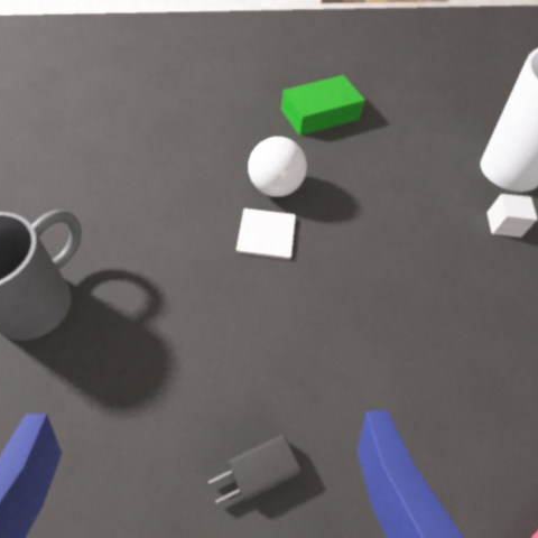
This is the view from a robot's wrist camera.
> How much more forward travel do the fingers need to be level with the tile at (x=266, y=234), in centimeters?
Approx. 28.6 cm.
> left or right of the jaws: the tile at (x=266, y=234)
Looks like right.
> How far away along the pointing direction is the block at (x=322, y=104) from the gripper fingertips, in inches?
Roughly 16.8 in.
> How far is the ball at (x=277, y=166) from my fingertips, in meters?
Around 0.315 m, I'd say.
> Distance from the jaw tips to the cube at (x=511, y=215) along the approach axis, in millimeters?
283 mm along the approach axis.
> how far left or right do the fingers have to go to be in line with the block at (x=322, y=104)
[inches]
Looks like 4.1 in to the right.
